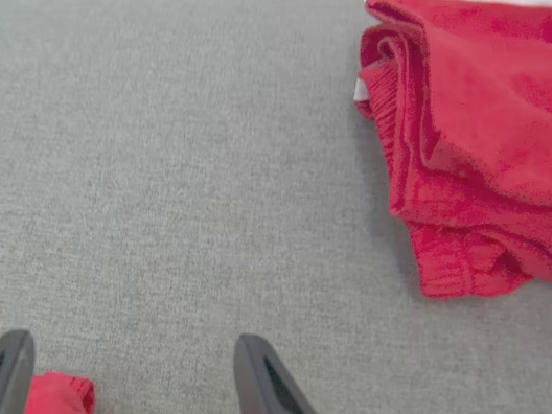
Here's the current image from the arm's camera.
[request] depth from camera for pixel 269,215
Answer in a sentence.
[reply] I'd estimate 23.6 centimeters.
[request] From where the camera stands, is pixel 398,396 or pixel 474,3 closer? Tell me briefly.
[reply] Going with pixel 398,396.
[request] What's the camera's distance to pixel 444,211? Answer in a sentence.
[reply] Pixel 444,211 sits about 20.5 centimeters away.
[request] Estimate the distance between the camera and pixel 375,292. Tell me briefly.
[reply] Approximately 22.3 centimeters.
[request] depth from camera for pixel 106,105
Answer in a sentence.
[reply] I'd estimate 26.8 centimeters.
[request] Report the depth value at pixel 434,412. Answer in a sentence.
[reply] The depth is 20.0 centimeters.
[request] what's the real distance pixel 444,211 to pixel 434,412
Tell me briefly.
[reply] About 7.3 centimeters apart.
